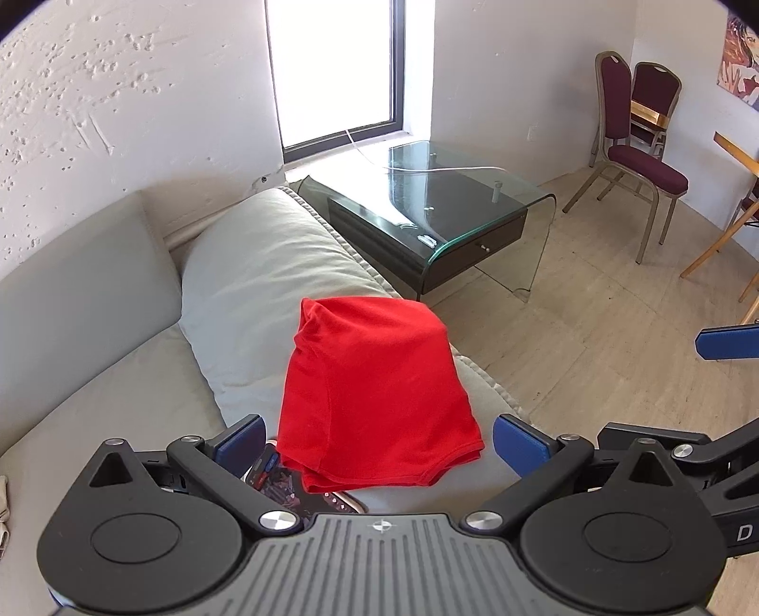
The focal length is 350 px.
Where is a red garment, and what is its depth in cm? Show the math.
Position in the image: (375, 405)
Opposite edges: (283, 396), (463, 389)
Size in pixels = sqrt((463 - 283)^2 + (396 - 389)^2) = 180 px
Actual size ≈ 20.3 cm
Distance = focal length * actual size / size in pixels = 350 * 20.3 / 180 = 39.5 cm
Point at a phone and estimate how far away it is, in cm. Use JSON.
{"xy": [267, 475], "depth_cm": 39.0}
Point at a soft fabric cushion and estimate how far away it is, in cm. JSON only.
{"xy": [151, 398], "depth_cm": 48.3}
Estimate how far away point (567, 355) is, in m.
0.945
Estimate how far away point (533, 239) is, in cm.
88.1
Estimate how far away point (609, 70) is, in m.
0.855
